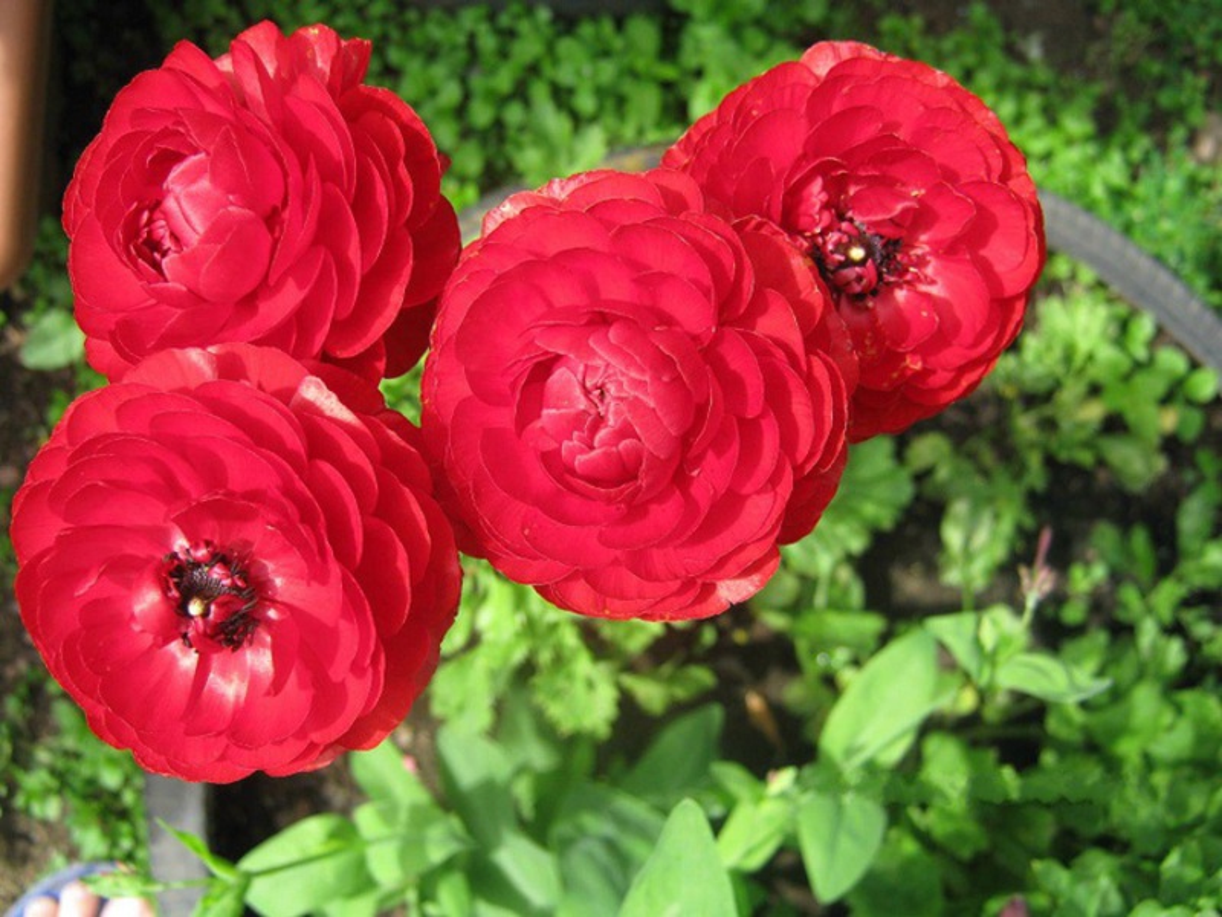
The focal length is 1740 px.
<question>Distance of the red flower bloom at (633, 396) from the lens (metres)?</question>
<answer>0.299 metres, roughly.</answer>
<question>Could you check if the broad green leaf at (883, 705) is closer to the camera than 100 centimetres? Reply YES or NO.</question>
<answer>YES</answer>
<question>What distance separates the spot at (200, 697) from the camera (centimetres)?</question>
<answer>32.1 centimetres or so.</answer>
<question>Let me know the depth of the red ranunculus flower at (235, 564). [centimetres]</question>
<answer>Depth: 31.9 centimetres.</answer>
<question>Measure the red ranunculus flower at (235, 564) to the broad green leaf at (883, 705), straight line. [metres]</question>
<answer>About 0.201 metres.</answer>
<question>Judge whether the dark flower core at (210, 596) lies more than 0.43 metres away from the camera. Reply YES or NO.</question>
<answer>NO</answer>
